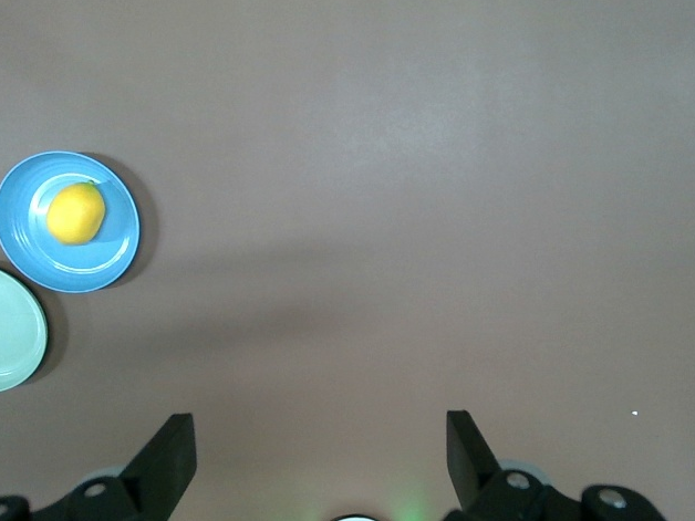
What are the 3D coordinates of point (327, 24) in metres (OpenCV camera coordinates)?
(-0.027, -0.316, 0.572)

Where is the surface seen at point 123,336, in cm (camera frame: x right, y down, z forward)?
(-34.2, 11.6, 65.0)

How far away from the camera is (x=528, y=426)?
0.69 metres

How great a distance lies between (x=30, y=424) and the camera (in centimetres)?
67.5

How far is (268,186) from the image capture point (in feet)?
2.00

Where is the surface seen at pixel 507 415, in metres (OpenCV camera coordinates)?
(0.257, 0.249, 0.683)

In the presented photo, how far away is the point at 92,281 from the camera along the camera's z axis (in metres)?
0.61

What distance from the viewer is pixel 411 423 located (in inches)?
26.88

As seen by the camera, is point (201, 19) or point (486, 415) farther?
point (486, 415)

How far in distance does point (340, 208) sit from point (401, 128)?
0.14m

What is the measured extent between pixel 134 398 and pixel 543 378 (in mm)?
646

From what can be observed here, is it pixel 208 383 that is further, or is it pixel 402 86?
pixel 208 383

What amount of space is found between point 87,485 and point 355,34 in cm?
59.7

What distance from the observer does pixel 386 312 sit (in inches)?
25.50

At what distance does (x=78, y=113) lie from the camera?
1.933ft

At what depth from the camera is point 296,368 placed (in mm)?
663

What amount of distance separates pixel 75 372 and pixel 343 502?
1.567 feet

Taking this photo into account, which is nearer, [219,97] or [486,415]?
[219,97]

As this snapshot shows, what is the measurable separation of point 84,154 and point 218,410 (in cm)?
42.8

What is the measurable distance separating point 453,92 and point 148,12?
1.386 feet

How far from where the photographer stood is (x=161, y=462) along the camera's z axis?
0.398 ft
